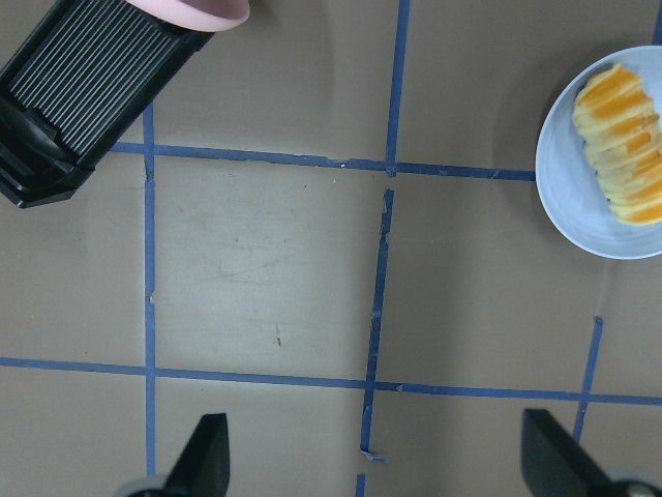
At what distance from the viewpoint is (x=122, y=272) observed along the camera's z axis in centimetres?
50.0

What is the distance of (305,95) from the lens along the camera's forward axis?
464mm

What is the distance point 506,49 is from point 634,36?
0.123 m

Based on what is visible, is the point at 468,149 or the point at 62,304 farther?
the point at 62,304

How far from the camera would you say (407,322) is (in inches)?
20.28

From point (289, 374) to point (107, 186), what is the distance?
10.67 inches

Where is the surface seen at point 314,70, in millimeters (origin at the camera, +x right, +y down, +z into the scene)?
(-18, -172, 459)

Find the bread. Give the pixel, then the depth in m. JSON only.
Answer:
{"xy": [624, 144], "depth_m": 0.431}

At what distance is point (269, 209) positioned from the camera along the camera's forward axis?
487 mm

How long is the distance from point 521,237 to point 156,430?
1.480ft

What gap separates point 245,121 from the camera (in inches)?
18.43

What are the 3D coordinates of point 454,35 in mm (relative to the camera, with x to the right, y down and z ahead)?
(114, -203, 453)

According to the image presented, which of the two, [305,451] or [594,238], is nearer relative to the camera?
[594,238]

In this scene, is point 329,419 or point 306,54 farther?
point 329,419

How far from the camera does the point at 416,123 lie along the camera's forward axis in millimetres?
470

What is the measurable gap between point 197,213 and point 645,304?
1.589 ft

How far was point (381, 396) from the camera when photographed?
53.3cm

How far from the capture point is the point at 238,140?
472 millimetres
